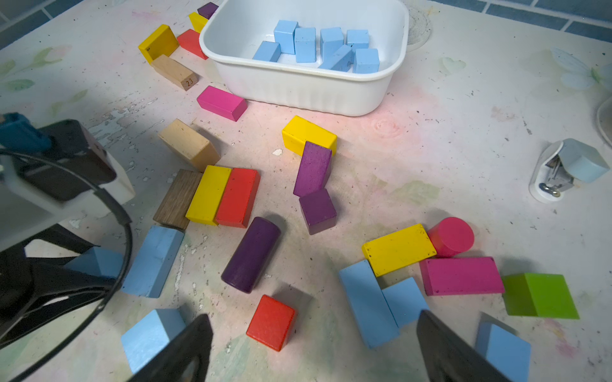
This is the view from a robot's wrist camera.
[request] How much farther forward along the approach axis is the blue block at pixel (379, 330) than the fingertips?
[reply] About 4.7 cm.
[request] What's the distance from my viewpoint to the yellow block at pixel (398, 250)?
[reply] About 19.6 cm.
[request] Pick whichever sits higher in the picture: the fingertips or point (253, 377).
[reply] The fingertips.
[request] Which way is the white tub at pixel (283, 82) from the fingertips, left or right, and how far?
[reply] Left by 3.3 cm.
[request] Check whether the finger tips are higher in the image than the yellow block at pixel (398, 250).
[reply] No.
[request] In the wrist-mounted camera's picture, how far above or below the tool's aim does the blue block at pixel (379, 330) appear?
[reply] Down by 7.6 cm.
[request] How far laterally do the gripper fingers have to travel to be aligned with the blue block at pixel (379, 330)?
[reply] Right by 5.5 cm.
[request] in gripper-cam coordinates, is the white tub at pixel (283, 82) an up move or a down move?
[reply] Up.
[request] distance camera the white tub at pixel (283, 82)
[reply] About 25.5 cm.
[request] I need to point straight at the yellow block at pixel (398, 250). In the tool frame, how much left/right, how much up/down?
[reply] Right by 8.0 cm, then down by 3.9 cm.
